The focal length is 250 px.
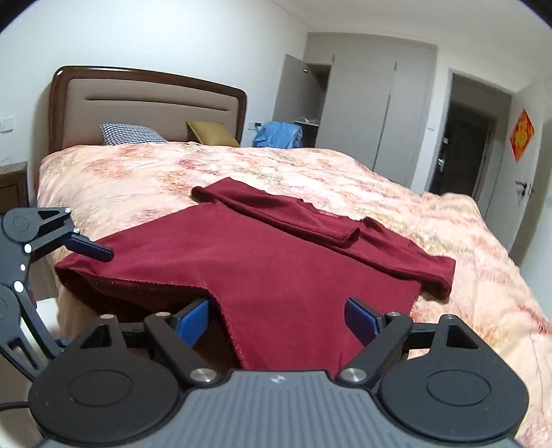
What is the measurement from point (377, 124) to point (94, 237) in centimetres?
305.1

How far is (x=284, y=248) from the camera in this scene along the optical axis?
34.9cm

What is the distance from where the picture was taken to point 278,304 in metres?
0.24

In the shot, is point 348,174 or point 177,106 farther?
point 177,106

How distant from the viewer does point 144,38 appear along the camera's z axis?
1377 millimetres

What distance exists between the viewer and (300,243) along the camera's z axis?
380 millimetres

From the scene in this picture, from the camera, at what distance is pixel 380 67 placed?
2406mm

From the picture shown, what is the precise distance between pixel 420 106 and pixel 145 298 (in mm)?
3146

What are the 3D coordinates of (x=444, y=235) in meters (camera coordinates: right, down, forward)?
(0.454, -0.006, 0.593)

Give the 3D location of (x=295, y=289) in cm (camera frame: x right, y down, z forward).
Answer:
(1.8, 5.5, 26.6)

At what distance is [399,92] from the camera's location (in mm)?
2381

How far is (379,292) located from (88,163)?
879mm

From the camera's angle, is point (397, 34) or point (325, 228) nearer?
point (325, 228)

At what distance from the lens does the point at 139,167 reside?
701 millimetres

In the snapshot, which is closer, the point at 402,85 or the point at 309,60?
the point at 402,85

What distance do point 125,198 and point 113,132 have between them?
1.15 m

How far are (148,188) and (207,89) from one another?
1847mm

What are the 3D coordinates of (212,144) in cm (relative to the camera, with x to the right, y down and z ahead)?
(-50.4, -72.3, 183.9)

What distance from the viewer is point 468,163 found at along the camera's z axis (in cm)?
327.6

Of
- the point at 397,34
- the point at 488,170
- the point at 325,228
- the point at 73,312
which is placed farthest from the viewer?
the point at 488,170

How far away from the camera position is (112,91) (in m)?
1.25

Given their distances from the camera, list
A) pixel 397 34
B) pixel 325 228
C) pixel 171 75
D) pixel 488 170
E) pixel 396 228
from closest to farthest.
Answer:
1. pixel 325 228
2. pixel 396 228
3. pixel 171 75
4. pixel 397 34
5. pixel 488 170

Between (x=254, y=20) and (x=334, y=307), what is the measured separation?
310.5 centimetres
